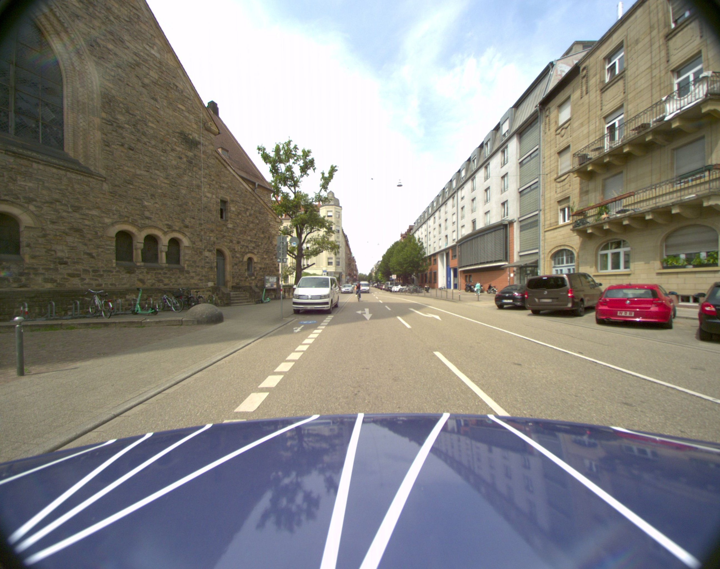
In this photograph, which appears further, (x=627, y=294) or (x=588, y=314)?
(x=588, y=314)

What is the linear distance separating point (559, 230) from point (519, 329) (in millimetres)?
14350

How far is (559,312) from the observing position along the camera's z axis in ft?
35.0

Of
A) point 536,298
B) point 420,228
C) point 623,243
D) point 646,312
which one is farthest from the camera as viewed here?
point 420,228

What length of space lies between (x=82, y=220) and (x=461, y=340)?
15011 millimetres

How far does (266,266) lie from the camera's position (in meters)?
20.3

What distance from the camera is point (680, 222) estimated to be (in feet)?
36.9

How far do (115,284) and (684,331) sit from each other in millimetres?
21376

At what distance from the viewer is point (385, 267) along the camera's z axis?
74967mm

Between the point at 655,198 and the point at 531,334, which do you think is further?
the point at 655,198

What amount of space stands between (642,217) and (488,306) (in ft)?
28.0

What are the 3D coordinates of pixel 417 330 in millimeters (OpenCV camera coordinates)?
(1933, 1494, 8794)

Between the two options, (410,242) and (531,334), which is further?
(410,242)

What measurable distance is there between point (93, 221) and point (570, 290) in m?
19.9

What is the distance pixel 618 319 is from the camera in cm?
833

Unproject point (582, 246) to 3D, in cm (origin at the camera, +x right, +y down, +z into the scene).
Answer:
(1427, -262, 1634)

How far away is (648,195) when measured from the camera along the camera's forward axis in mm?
12490

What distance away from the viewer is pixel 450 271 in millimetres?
43875

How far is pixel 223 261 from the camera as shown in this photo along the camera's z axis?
676 inches

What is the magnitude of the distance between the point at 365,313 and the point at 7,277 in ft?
44.1

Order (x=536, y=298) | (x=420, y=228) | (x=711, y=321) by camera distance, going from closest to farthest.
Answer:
1. (x=711, y=321)
2. (x=536, y=298)
3. (x=420, y=228)

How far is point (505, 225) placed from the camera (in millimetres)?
25243

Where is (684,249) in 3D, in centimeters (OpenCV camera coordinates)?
(1448, -170, 1134)
